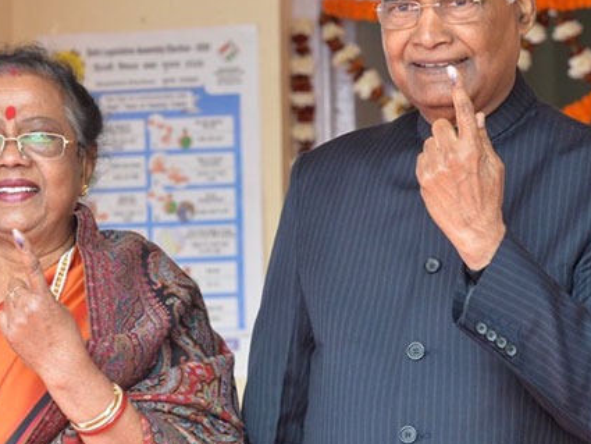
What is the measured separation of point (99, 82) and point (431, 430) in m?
3.31

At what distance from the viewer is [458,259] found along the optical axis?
2.87 meters

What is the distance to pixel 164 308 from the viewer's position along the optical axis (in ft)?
10.1

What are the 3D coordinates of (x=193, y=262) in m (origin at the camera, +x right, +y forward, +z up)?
(-0.36, 5.76, -0.14)

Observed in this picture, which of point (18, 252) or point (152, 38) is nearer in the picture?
point (18, 252)

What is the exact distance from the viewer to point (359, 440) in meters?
2.83

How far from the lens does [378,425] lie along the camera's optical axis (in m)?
2.82

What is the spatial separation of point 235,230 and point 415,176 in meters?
2.77

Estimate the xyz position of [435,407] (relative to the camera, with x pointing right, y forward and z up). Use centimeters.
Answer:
(24, 277, -31)

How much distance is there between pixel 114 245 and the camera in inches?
126

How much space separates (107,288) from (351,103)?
303 centimetres

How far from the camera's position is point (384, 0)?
2.87 m

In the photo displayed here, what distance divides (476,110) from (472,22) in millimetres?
196

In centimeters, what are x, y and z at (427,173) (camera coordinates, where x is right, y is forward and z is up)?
(21, 260, 8)

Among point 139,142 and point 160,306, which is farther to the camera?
point 139,142

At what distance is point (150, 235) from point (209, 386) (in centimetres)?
279

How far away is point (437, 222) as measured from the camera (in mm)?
2608

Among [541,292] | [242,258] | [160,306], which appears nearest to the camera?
[541,292]

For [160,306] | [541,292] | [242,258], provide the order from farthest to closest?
[242,258], [160,306], [541,292]

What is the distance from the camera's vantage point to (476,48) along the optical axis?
9.19 ft

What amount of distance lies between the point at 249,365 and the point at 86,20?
301cm

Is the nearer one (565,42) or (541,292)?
(541,292)

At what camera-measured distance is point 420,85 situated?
283 centimetres
